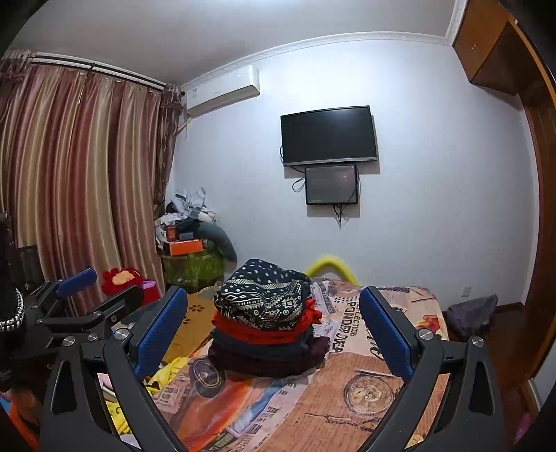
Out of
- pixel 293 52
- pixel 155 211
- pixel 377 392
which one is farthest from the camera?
pixel 155 211

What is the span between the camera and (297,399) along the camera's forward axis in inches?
14.58

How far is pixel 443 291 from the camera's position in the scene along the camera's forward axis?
1271mm

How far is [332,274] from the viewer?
5.377ft

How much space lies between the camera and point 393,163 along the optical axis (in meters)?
1.352

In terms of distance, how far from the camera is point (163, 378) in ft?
1.494

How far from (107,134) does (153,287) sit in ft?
4.586

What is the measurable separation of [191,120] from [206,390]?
243.7 centimetres

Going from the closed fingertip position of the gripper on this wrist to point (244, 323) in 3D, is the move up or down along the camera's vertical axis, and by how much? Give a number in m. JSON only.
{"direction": "down", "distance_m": 0.170}

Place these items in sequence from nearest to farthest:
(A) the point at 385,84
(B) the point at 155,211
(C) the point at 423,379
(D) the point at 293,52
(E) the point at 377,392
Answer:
(C) the point at 423,379
(E) the point at 377,392
(A) the point at 385,84
(D) the point at 293,52
(B) the point at 155,211

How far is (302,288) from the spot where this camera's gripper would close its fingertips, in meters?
0.357

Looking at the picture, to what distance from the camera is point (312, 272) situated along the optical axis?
66.92 inches

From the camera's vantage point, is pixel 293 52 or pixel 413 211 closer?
pixel 413 211

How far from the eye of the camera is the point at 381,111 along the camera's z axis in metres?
1.318

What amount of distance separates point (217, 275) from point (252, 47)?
2.280m

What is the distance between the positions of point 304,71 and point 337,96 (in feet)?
1.341

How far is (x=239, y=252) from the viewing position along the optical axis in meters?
1.994

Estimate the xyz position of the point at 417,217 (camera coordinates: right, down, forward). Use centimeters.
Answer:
(109.5, -9.3, 132.4)

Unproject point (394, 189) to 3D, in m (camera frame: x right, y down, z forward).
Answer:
(0.914, -0.298, 1.377)

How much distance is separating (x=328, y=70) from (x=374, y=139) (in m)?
0.765

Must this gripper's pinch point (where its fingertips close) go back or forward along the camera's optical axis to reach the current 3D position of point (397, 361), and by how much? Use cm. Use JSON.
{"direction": "back", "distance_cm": 5.5}

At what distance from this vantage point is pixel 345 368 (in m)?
0.459

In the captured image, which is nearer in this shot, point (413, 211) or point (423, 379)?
point (423, 379)

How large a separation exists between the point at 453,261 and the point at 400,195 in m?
0.716

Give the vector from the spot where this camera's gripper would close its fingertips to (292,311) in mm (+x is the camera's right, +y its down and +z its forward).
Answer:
(42, 128, 279)

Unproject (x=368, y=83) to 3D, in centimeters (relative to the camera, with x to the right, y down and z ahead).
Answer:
(79.4, -118.7, 131.3)

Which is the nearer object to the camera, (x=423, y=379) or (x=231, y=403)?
(x=423, y=379)
